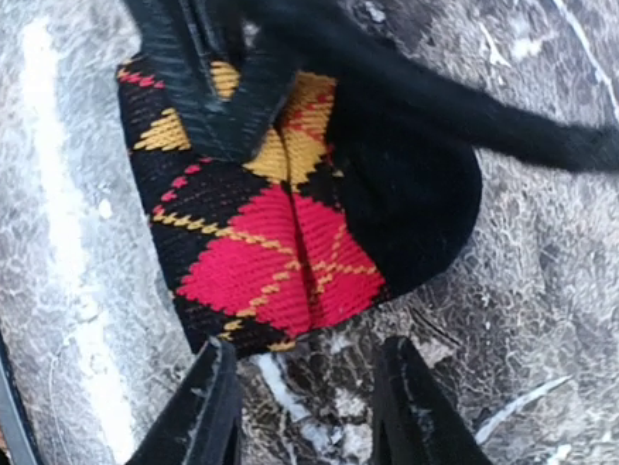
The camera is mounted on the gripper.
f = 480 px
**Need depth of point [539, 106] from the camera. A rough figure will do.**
about 16 centimeters

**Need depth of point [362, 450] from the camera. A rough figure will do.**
about 14 centimeters

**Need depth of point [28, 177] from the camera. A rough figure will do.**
about 13 centimeters

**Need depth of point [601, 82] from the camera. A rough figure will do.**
about 17 centimeters

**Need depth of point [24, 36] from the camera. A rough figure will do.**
about 12 centimeters

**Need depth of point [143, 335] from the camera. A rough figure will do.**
about 13 centimeters

